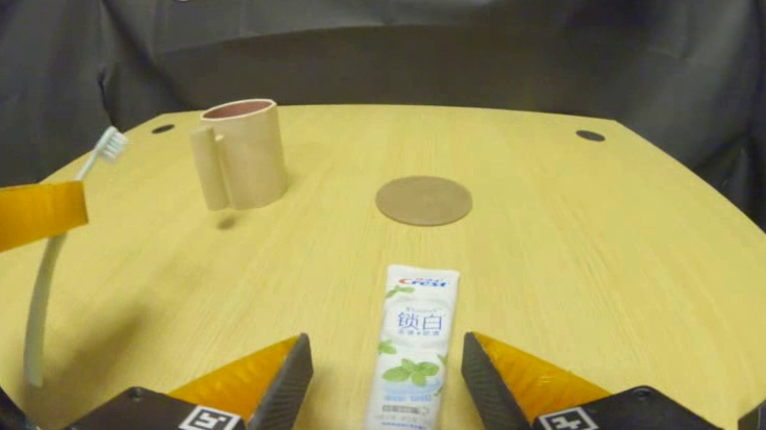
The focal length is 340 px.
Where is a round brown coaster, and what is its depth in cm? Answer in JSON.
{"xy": [422, 199], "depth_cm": 32.4}
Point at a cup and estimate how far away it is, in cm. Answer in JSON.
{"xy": [240, 153], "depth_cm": 27.9}
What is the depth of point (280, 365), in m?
0.110
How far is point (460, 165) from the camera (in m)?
0.398
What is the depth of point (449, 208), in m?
0.307
